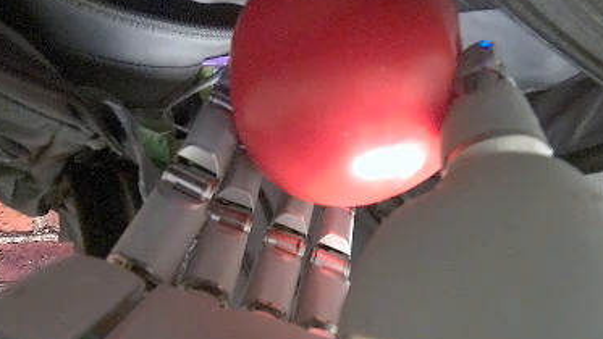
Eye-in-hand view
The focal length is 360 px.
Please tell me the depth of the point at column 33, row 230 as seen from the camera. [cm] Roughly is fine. About 57 cm from the camera.
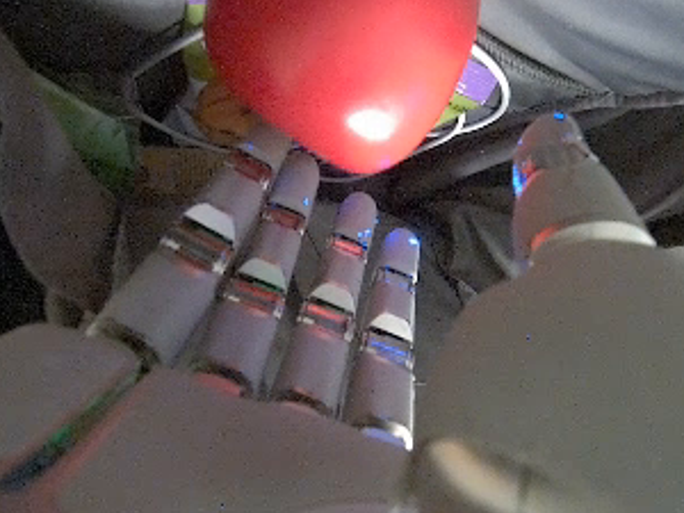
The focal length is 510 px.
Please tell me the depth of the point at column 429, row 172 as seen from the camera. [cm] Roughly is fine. About 33 cm from the camera.
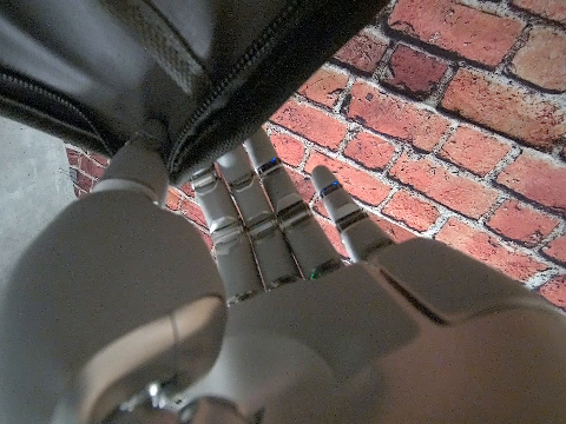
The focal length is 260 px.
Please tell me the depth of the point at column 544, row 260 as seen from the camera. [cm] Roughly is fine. About 54 cm from the camera.
